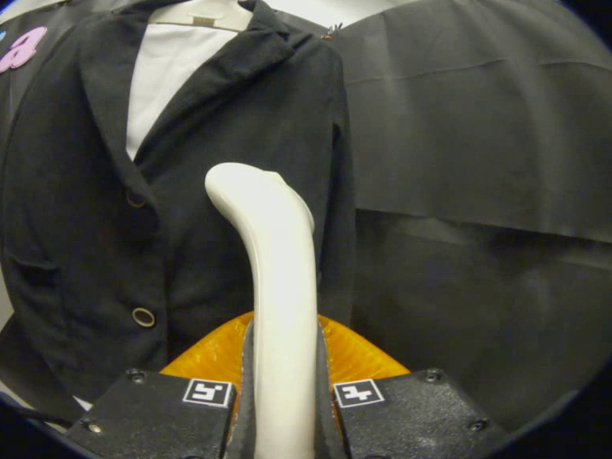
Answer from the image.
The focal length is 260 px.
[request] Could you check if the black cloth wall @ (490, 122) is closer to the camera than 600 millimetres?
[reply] Yep
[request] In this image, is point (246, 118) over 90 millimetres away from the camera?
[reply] Yep
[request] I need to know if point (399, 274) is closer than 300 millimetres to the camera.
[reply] Nope
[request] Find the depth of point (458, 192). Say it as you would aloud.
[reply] Three hundred ninety-four millimetres
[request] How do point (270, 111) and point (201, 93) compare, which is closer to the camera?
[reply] Point (201, 93)
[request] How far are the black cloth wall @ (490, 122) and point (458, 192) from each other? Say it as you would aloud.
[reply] One hundred sixty-eight millimetres
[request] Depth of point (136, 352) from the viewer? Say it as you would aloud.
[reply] One hundred eighty millimetres
